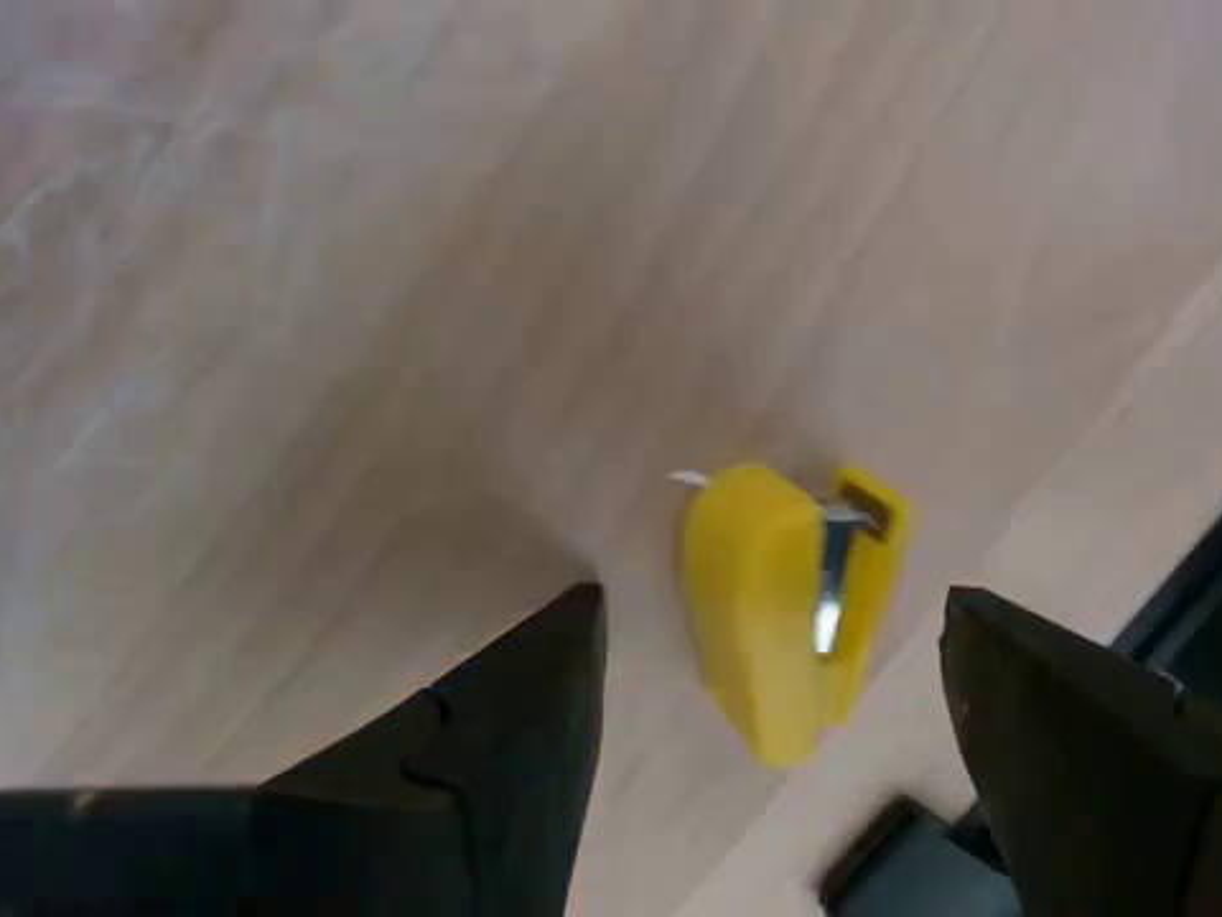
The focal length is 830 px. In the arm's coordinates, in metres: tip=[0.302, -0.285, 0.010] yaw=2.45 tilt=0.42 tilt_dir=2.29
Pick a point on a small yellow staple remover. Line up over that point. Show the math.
Small yellow staple remover: pixel (780, 612)
Where the gripper would land: (767, 611)
Offset right in the image ≈ -0.002 m
Offset up in the image ≈ 0.006 m
Image right, in the arm's axes = (cos(yaw), sin(yaw)) = (cos(2.45), sin(2.45)) = (-0.770, 0.638)
Image up, in the arm's axes = (-sin(yaw), cos(yaw)) = (-0.638, -0.770)
Move = offset right × image right + offset up × image up = -0.002 × (-0.770, 0.638) + 0.006 × (-0.638, -0.770) = (-0.002, -0.006) m
Target = tip + move = (0.302, -0.285) + (-0.002, -0.006) = (0.300, -0.291) m
Distance to move = √((-0.002)² + (-0.006)²) = 0.006 m
Lined up to begin with (within 0.02 m)? 0.006 < 0.02, so yes
